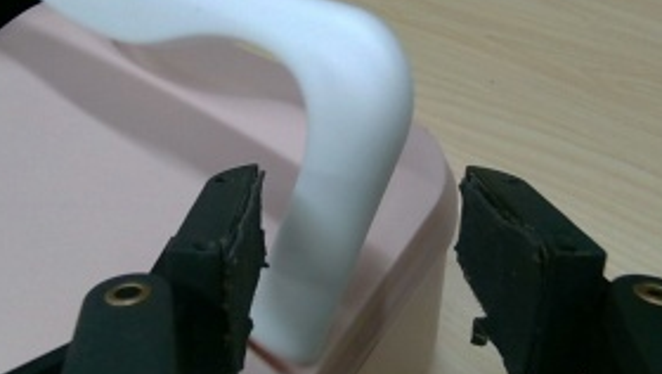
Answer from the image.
Depth of the spot at pixel (112, 10) from the viewer, in cm? Number only. 13.9
Does the spot at pixel (589, 76) lie farther from the camera than the spot at pixel (658, 228)? Yes.
Estimate the camera's range to the spot at pixel (140, 65). In cm, please. Number only. 20.4
Which is at a greater distance from the camera, the spot at pixel (62, 53) or the spot at pixel (644, 268)? spot at pixel (644, 268)
Please tell me the depth of the spot at pixel (419, 372) as seen from the camera. In cm, please. Number only. 24.0
